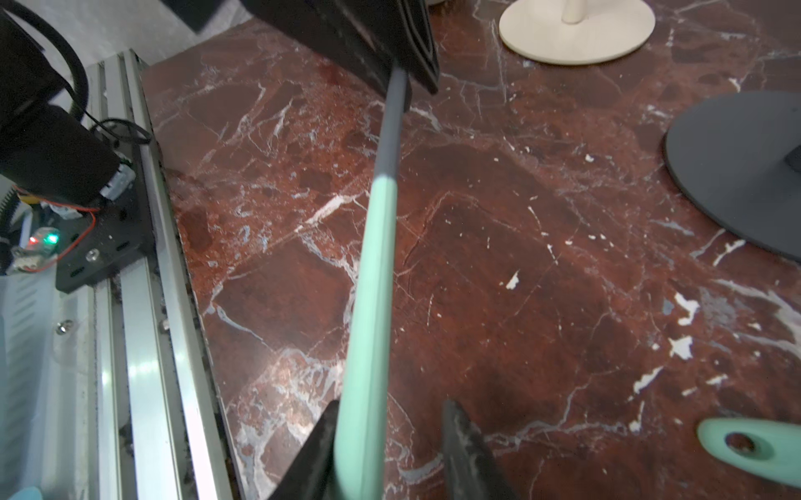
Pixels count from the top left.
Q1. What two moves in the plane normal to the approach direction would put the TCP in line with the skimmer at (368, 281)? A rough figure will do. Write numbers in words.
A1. zero inches left; two inches up

